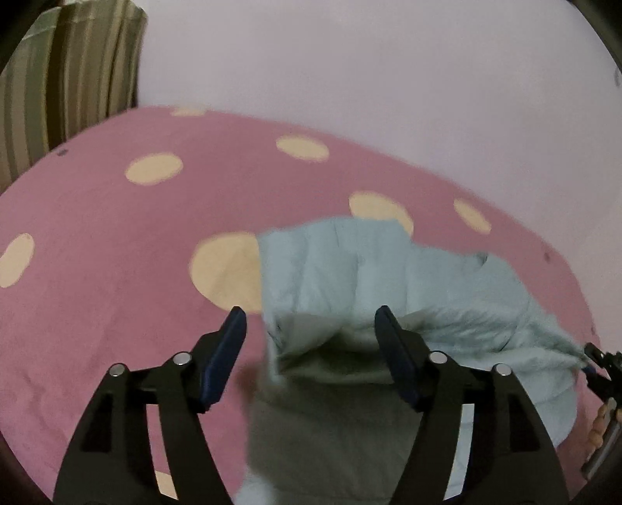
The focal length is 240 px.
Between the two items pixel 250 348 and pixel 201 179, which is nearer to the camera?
pixel 250 348

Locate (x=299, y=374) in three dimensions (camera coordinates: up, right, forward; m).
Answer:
(-0.091, -0.010, 0.163)

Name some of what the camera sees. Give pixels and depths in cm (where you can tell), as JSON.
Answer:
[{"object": "pink bedsheet", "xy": [97, 272]}, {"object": "pale blue-grey padded jacket", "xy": [350, 268], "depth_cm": 24.9}, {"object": "striped pillow", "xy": [66, 78]}]

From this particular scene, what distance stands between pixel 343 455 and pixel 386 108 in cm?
67.3

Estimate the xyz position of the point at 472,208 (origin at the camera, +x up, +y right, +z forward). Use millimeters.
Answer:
(112, 415, 518)

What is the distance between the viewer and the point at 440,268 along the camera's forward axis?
29.5 cm

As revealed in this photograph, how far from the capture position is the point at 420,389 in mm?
63

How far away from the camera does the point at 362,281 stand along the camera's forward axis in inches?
9.58

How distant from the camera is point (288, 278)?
0.705 ft

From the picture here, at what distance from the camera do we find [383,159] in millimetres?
563

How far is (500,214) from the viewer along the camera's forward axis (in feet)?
1.894

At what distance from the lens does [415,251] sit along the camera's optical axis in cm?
30.3

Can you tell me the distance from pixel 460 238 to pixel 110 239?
0.557 metres

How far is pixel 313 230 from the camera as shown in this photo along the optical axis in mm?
263

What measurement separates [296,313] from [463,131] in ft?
2.128

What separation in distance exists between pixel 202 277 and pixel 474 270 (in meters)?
0.373

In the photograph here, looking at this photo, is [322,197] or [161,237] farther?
[322,197]

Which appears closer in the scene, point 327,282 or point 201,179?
point 327,282
